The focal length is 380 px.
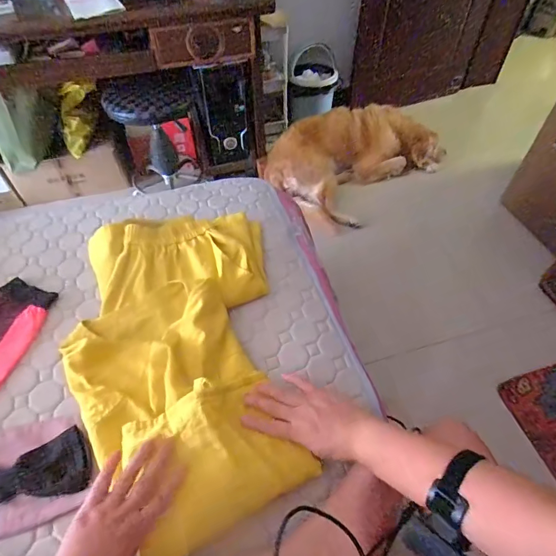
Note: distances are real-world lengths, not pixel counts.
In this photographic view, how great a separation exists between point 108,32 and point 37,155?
1.867 ft

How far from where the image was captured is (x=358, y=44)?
193.5 centimetres

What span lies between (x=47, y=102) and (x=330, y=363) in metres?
1.504

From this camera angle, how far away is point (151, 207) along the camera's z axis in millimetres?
837

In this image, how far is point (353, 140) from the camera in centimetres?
175.9

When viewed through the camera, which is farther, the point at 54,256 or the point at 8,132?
the point at 8,132

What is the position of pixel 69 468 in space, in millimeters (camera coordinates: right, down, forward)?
(-277, 254, 506)

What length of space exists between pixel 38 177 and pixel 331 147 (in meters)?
1.251

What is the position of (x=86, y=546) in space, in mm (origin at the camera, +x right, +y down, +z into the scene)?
(-194, 271, 384)

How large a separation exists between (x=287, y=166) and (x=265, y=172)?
13.9cm

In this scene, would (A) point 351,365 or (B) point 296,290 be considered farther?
(B) point 296,290

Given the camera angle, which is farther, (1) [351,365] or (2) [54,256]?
(2) [54,256]

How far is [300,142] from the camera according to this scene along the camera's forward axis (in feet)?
5.319

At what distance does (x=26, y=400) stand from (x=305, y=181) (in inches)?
52.62

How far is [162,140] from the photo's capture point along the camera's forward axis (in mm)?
1577

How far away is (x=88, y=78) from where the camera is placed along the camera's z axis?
1457 mm

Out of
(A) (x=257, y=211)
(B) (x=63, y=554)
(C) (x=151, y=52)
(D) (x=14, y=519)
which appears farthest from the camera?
(C) (x=151, y=52)

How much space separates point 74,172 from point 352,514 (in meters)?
1.689

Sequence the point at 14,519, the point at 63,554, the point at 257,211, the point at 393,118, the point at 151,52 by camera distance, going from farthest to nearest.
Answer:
the point at 393,118
the point at 151,52
the point at 257,211
the point at 14,519
the point at 63,554

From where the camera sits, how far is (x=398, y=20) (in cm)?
171.2

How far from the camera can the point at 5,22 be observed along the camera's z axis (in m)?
1.198

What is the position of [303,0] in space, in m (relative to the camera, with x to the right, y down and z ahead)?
(0.119, -1.287, 1.763)

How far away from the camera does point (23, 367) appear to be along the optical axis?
604 millimetres
